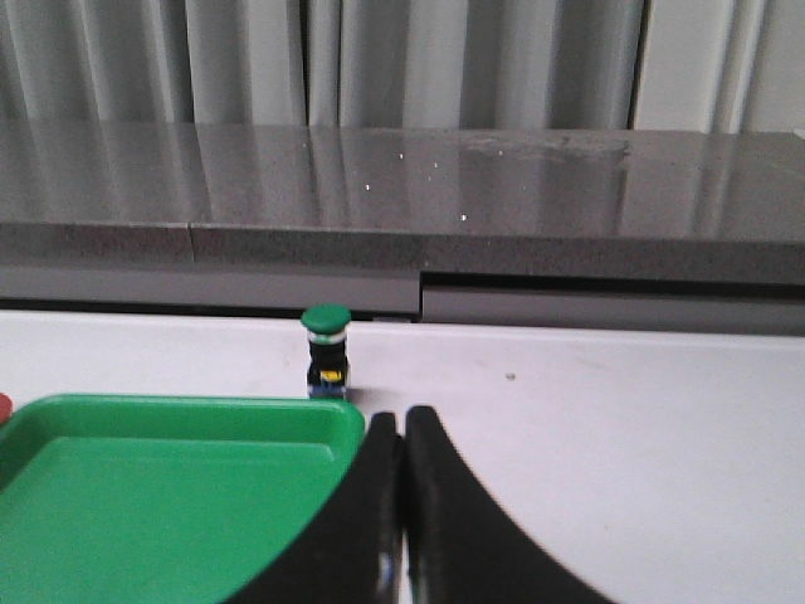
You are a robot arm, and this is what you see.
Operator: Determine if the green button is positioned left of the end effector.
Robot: yes
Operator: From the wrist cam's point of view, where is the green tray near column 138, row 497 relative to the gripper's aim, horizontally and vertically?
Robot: Move the gripper 17.0 cm left and 19.5 cm down.
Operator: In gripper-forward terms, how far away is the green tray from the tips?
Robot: 22.7 cm from the fingertips.
